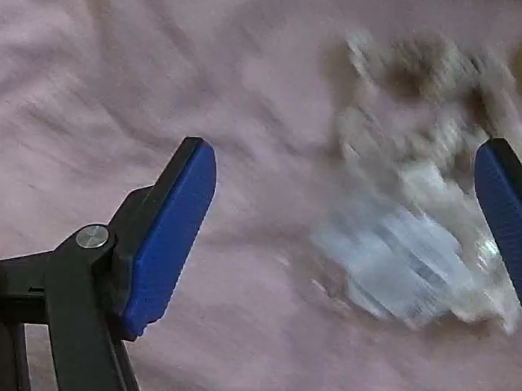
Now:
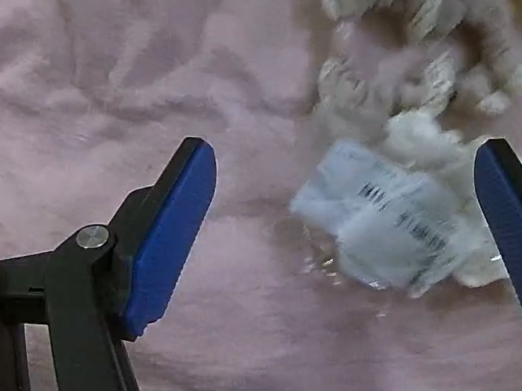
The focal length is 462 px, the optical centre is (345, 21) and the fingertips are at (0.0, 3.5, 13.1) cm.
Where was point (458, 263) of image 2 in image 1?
[453, 298]
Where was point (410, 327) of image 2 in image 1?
[404, 355]
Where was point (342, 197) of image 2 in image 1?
[355, 235]
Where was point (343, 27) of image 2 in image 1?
[369, 85]
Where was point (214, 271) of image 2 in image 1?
[231, 291]
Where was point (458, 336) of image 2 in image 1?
[446, 366]
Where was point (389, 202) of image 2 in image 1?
[397, 241]
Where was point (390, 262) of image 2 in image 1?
[393, 295]
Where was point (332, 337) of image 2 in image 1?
[334, 359]
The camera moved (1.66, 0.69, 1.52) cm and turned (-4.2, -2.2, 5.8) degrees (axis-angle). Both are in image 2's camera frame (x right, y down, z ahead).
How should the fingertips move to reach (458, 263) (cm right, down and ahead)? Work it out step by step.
Match in image 1: (453, 298)
Lens distortion: too large to triangulate
Depth ≈ 11.7 cm
Right of the camera ≈ 3.2 cm
Down from the camera ≈ 7.0 cm
Offset = (right, down, depth) - fingertips = (3.2, 7.0, 11.7) - (0.0, 3.5, 13.1) = (3.2, 3.5, -1.4) cm
Between the fingers? no
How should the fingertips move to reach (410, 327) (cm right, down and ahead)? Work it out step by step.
Match in image 1: (404, 355)
Lens distortion: too large to triangulate
Depth ≈ 12.3 cm
Right of the camera ≈ 2.1 cm
Down from the camera ≈ 9.8 cm
Offset = (right, down, depth) - fingertips = (2.1, 9.8, 12.3) - (0.0, 3.5, 13.1) = (2.1, 6.3, -0.8) cm
Between the fingers? no
